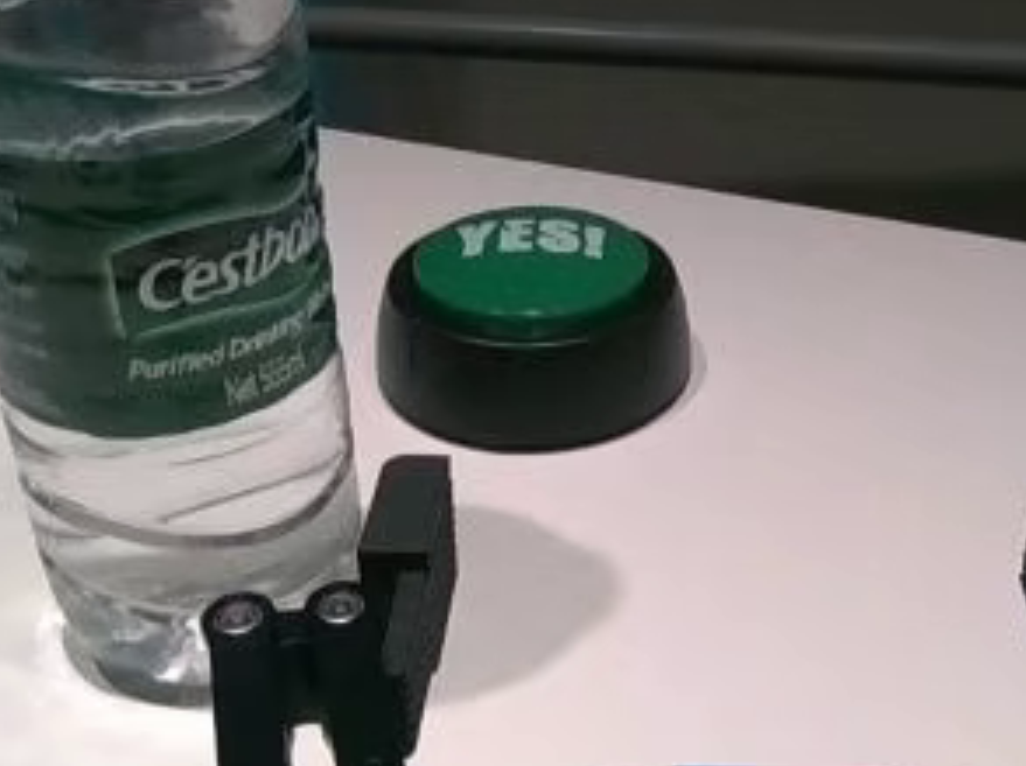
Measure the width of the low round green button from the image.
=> 8.3 centimeters.
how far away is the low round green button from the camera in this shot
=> 34.4 centimeters.
